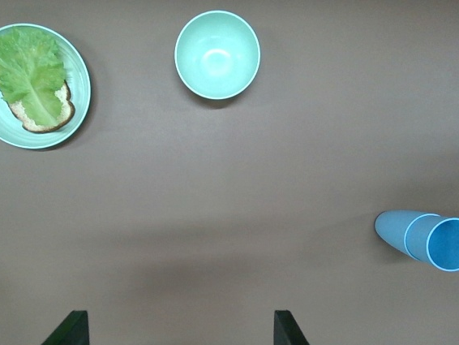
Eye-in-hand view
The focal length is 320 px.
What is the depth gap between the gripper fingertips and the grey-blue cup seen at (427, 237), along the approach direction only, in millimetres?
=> 285 mm
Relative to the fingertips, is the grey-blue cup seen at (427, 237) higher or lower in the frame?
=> higher
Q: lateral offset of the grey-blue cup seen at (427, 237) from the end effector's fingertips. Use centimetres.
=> right: 33.5 cm
